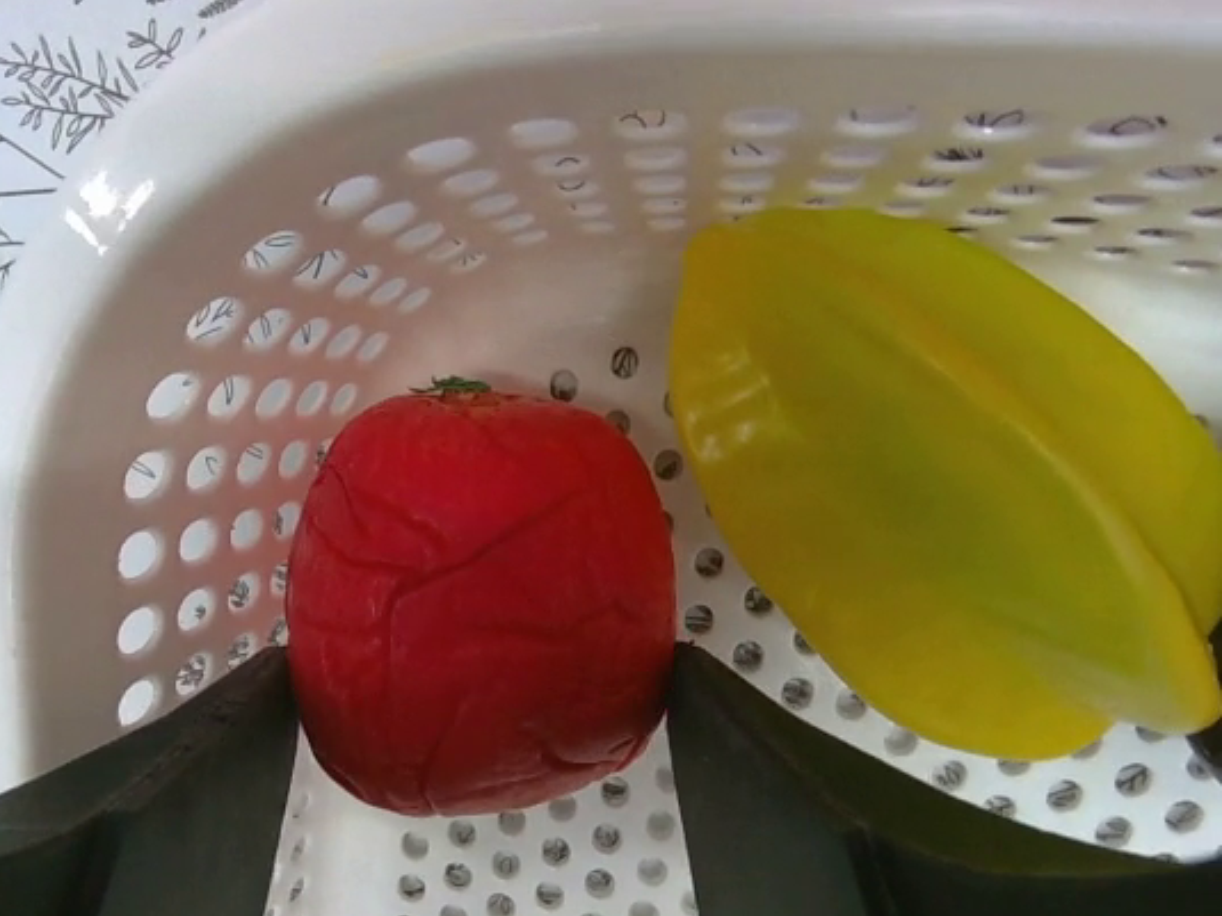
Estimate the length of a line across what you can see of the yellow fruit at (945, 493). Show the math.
Actual span ≈ 7.4 cm
Endpoints: (945, 231), (945, 743)
Span in the image = 743 − 231 = 512 px
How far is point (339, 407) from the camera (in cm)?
16.2
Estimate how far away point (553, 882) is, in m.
0.201
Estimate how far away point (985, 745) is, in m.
0.136
